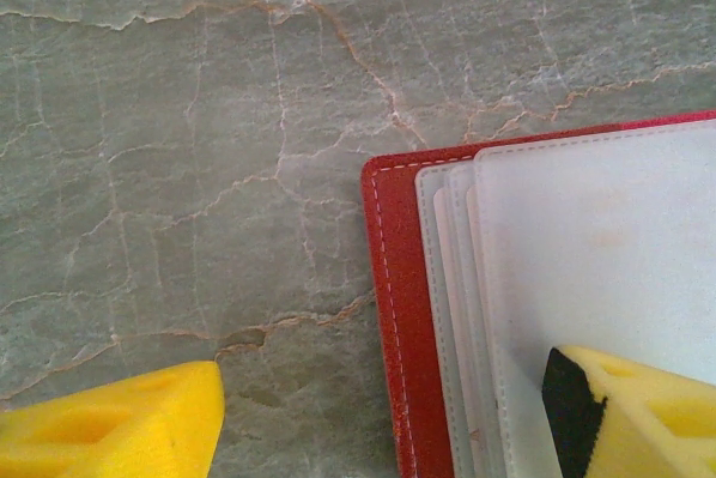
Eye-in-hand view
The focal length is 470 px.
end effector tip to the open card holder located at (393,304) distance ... 1.6 centimeters
